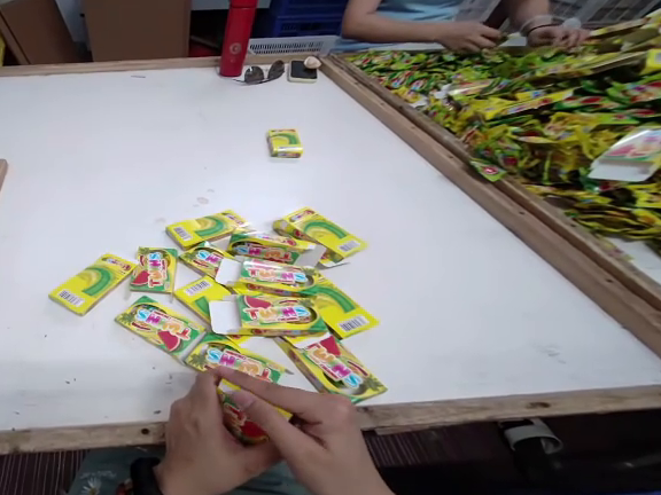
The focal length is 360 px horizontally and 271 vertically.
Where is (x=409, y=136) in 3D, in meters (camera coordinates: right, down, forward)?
(0.137, -0.296, 0.892)

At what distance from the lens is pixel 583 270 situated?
68.7cm

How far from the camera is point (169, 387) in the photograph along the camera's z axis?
344mm

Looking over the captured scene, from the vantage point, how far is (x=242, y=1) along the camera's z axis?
845 mm

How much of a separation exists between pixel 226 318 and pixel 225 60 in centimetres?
94.5

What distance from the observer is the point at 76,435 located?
10.25 inches

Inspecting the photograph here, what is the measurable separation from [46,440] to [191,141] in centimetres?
71.3

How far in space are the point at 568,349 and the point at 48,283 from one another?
63.2 centimetres

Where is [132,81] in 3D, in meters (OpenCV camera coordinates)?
(-0.473, -0.586, 0.845)

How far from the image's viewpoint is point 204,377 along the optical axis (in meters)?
0.268

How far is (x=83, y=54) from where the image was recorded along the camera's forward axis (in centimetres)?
190.5

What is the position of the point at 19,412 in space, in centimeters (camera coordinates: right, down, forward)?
(-28.6, 22.4, 26.3)

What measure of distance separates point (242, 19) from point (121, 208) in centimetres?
72.5

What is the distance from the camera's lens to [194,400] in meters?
0.262

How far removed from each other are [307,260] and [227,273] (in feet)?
0.370

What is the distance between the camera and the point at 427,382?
49.1 centimetres

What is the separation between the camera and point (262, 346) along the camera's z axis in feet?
1.350
